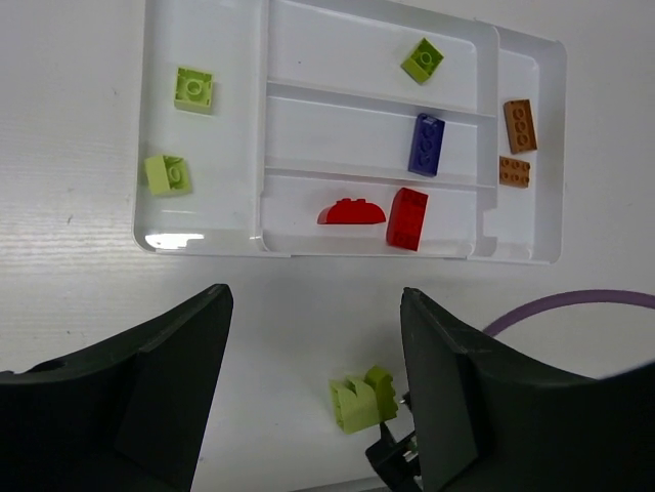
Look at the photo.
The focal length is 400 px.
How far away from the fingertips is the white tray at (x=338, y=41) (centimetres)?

Around 36 centimetres, I'd say.

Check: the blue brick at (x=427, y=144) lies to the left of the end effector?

No.

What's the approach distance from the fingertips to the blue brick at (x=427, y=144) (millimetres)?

That'd be 296 millimetres.

